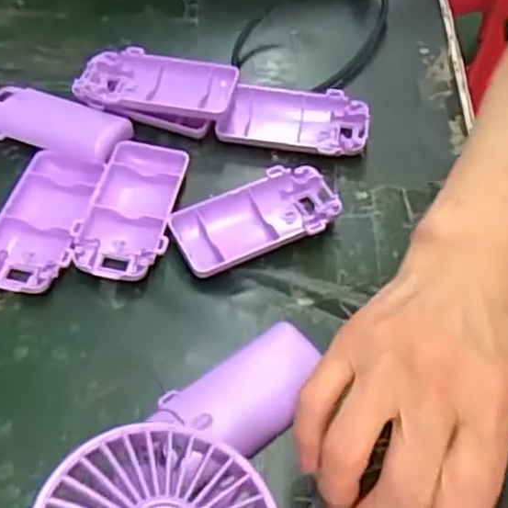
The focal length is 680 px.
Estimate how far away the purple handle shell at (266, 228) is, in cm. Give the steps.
Edges: (181, 253), (328, 184)
Real span ≈ 9.3 cm
Span in pixels = √((328 - 181)² + (253 - 184)²) = 162 px
Depth = focal length × real span / span in pixels = 680 × 9.3 / 162 = 39.0 cm
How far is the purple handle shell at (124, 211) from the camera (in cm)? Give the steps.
Edges: (146, 143), (111, 279)
Real span ≈ 8.0 cm
Span in pixels = √((146 - 111)² + (279 - 143)²) = 140 px
Depth = focal length × real span / span in pixels = 680 × 8.0 / 140 = 38.9 cm
